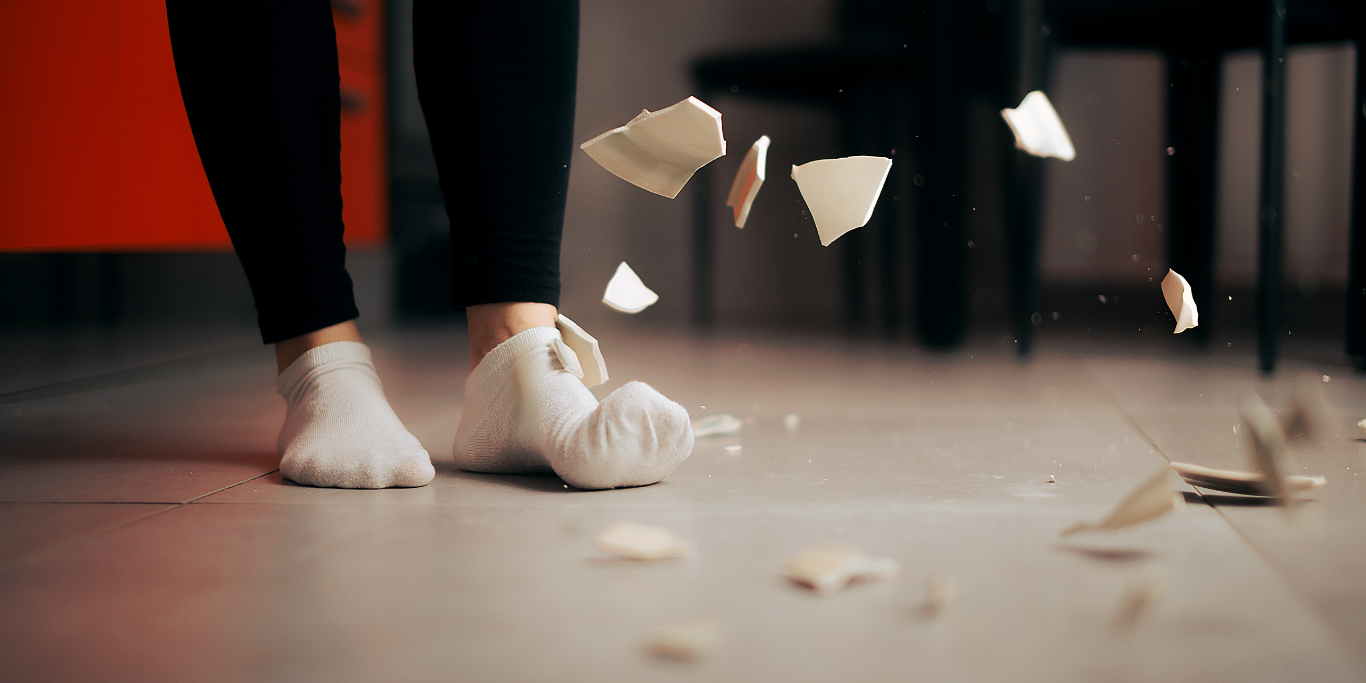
Judging by the image, how wide do you think the sock on right foot at column 564, row 421 is?
a: 180mm b: 58mm c: 102mm d: 33mm
c
How long is the white ceramic shard at column 1241, row 480 from one end to the other?
a: 62mm b: 110mm c: 19mm d: 35mm
b
What's the camera depth reading for the sock on right foot at column 564, row 421?
a: 1844mm b: 929mm
b
What's the actual width across the broken plate piece at column 661, row 147?
a: 69mm b: 111mm
a
What distance separates the broken plate piece at column 661, row 147 from the camera?
a: 3562mm b: 973mm c: 1862mm
b
